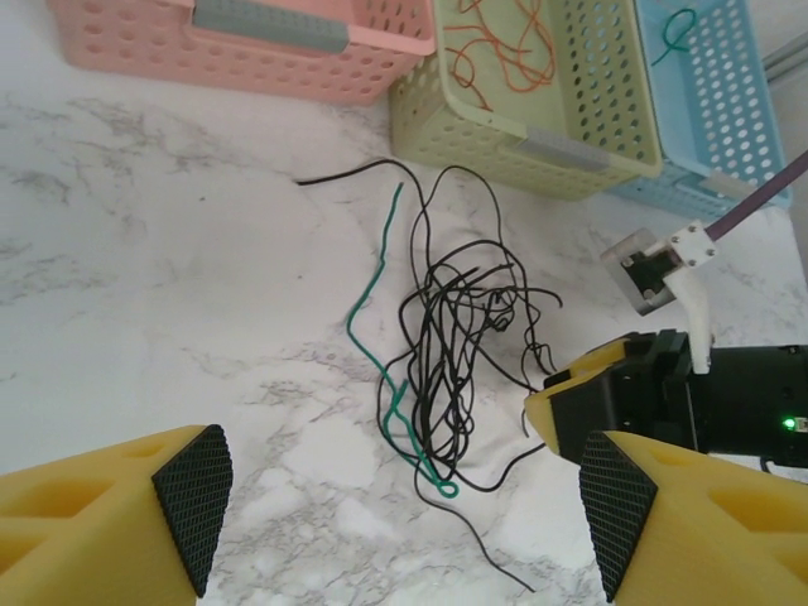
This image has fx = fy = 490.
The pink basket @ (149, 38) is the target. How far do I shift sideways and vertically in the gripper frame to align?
137 mm to the left and 68 mm up
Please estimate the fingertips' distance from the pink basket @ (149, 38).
about 266 mm
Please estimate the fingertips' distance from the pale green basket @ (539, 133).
about 283 mm
